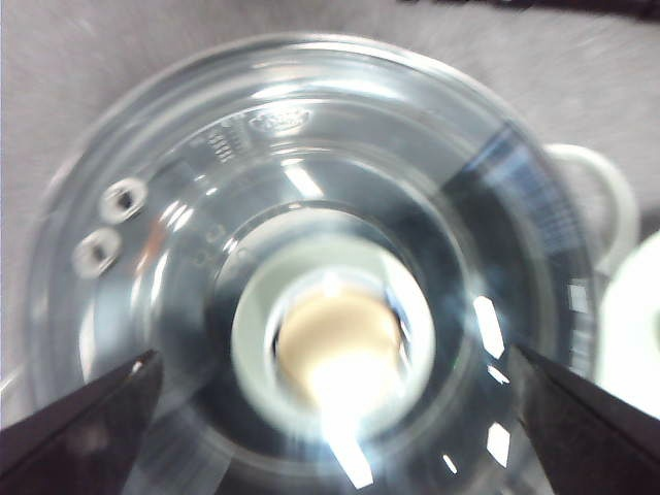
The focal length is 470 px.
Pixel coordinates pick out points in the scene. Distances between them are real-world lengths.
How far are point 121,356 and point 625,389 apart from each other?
34.4cm

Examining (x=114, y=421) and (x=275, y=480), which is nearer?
(x=114, y=421)

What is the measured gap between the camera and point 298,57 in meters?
0.194

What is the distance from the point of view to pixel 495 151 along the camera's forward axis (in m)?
0.212

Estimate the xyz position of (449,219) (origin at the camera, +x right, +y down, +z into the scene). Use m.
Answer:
(0.065, -0.017, 0.289)

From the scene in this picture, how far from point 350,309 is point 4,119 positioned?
0.316m

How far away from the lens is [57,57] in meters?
0.327

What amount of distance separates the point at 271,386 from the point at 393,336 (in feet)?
0.159

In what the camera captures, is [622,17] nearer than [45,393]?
No

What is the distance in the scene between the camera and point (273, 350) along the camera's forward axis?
0.140 metres

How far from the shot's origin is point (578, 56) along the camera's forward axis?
0.361m

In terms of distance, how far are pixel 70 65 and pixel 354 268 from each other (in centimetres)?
29.5

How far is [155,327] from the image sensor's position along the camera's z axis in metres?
0.256

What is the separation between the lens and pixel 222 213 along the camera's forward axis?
0.259 metres

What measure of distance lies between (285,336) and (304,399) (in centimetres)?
2.0

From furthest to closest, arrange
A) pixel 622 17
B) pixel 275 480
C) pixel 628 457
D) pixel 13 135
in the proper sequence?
pixel 622 17 > pixel 13 135 > pixel 275 480 > pixel 628 457

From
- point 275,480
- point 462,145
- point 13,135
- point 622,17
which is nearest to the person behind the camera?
point 462,145

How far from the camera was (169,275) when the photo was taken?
26.0 cm

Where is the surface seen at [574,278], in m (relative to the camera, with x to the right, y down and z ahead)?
(0.104, 0.014, 0.211)

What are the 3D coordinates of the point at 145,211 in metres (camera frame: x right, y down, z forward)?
(-0.087, -0.015, 0.208)

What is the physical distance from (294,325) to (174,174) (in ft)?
0.343

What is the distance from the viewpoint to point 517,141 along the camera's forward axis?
20.6 centimetres
